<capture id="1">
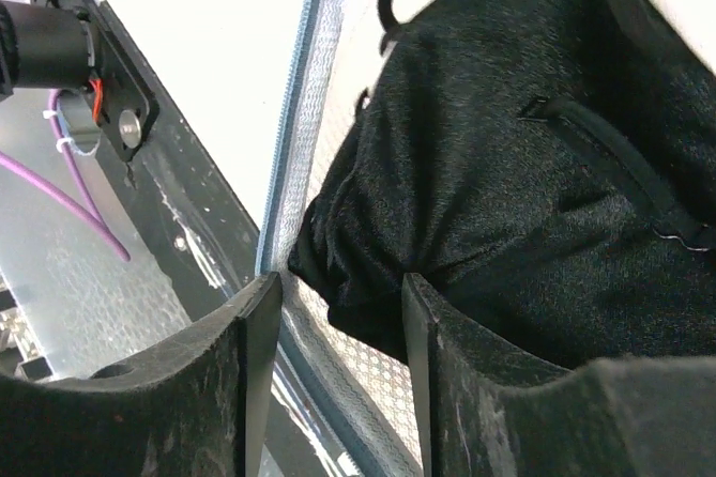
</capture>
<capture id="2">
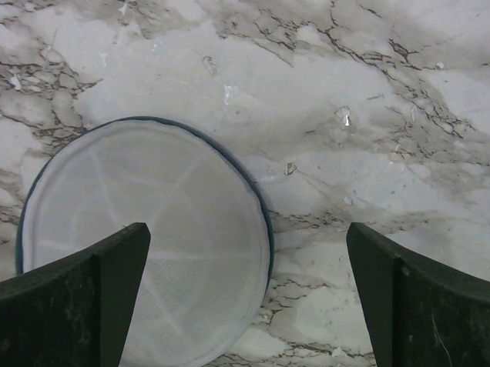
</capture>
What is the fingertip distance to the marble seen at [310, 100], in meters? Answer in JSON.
{"value_m": 0.093}

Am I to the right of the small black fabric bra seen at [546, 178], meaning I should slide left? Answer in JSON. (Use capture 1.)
{"value": false}

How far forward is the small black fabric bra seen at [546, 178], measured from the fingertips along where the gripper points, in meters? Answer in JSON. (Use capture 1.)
{"value_m": 0.022}

